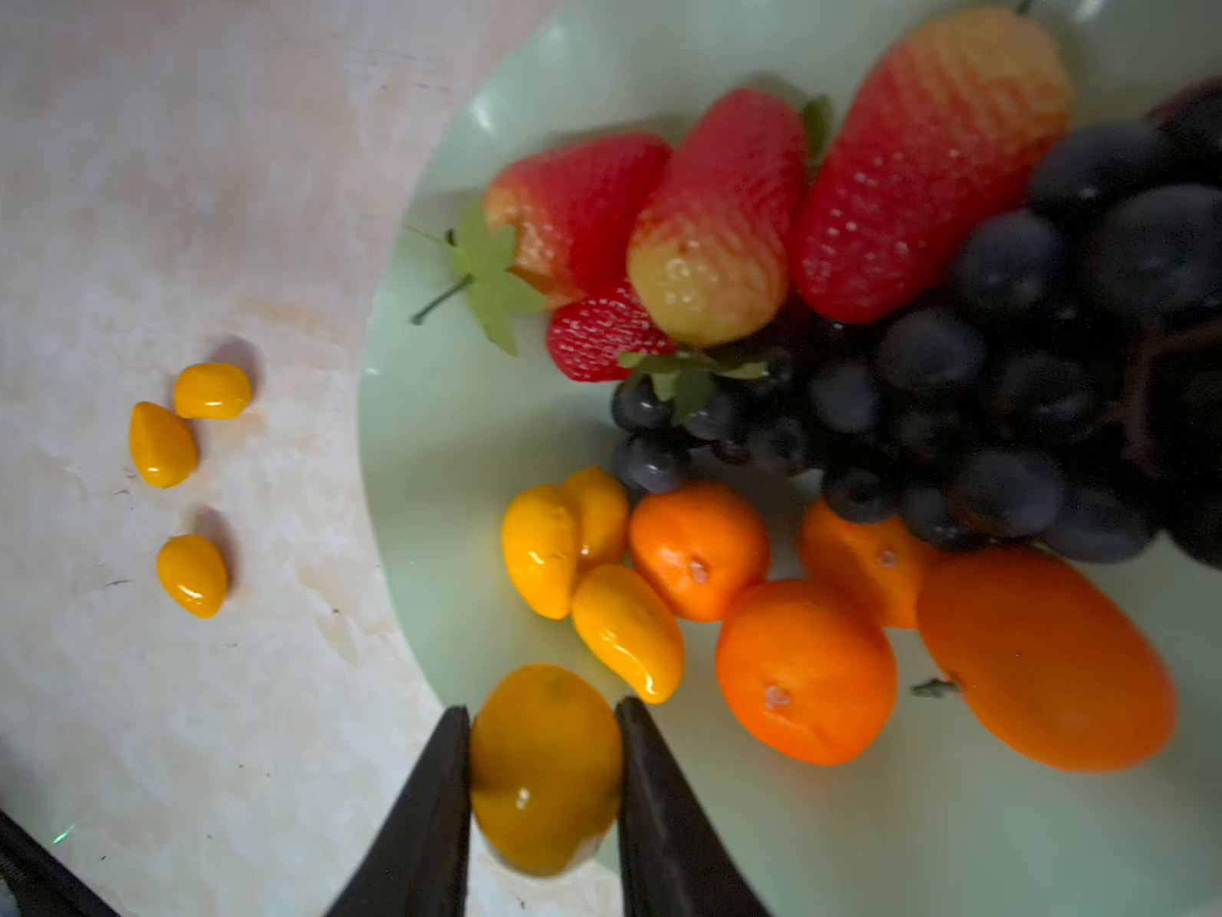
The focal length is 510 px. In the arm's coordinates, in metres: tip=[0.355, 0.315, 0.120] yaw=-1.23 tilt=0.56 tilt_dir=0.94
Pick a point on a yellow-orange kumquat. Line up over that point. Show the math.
Yellow-orange kumquat: pixel (544, 766)
Spot straight below the gripper: (538, 730)
Error right in the picture ≈ 0.005 m
Error up in the picture ≈ 0.001 m
Picture right, in the arm's axes = (cos(yaw), sin(yaw)) = (cos(-1.23), sin(-1.23)) = (0.334, -0.942)
Picture up, in the arm's axes = (-sin(yaw), cos(yaw)) = (0.942, 0.334)
Move = error right × picture right + error up × picture up = 0.005 × (0.334, -0.942) + 0.001 × (0.942, 0.334) = (0.003, -0.004) m
Goal = tip + move = (0.355, 0.315) + (0.003, -0.004) = (0.358, 0.311) m
Distance to move = √(0.003² + (-0.004)²) = 0.005 m
Lined up before the move (within 0.02 m)? 0.005 < 0.02, so yes
